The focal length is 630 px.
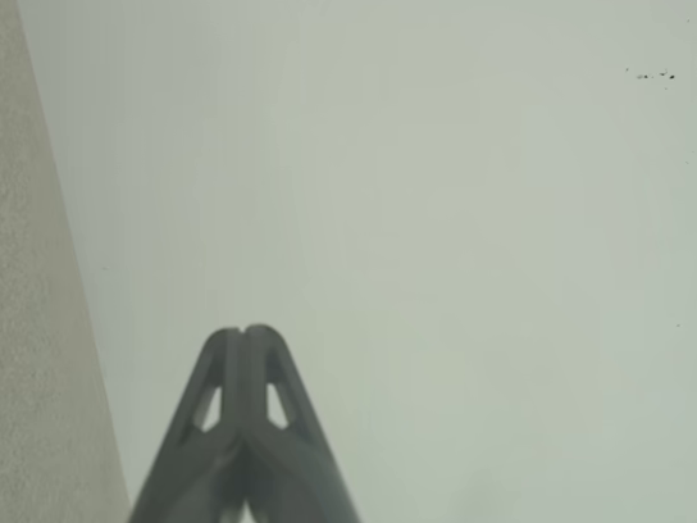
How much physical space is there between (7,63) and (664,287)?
27.87 inches

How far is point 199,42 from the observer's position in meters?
0.56

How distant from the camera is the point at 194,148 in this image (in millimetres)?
610

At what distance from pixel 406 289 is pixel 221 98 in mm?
296

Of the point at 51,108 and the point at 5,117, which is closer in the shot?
the point at 5,117

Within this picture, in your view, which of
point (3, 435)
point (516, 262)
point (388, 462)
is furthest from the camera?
point (388, 462)

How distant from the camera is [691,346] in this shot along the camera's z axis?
2.613 ft

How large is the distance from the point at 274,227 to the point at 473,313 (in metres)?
0.26

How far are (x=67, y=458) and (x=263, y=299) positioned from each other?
361 mm

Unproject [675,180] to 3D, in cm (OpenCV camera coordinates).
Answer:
(33.1, -8.2, 68.1)

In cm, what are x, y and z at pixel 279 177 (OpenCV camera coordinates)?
(-7.0, -8.5, 63.7)

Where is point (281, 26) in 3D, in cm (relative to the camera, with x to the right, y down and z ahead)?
(-6.0, -20.7, 56.0)

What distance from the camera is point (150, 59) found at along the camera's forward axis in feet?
1.84

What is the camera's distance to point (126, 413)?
791 mm

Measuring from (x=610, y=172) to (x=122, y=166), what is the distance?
0.49 meters

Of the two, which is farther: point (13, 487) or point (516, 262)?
point (516, 262)

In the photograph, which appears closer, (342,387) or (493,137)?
(493,137)

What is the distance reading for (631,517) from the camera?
942mm

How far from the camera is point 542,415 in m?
0.86

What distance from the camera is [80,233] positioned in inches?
25.41

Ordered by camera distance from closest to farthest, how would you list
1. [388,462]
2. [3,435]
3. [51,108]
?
1. [3,435]
2. [51,108]
3. [388,462]

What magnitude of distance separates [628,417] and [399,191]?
1.556ft

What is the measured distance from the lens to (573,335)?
0.78 metres
